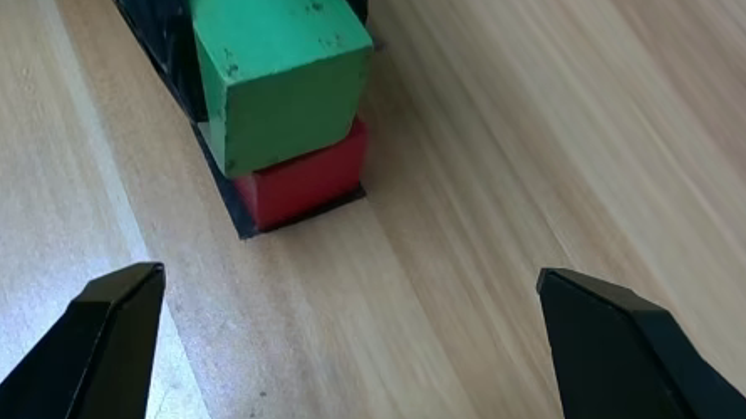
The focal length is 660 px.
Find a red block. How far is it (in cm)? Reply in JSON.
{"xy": [280, 193], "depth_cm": 21.9}
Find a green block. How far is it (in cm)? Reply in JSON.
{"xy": [284, 51], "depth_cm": 16.5}
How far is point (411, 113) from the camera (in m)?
0.262
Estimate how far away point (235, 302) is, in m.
0.228
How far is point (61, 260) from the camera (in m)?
0.232
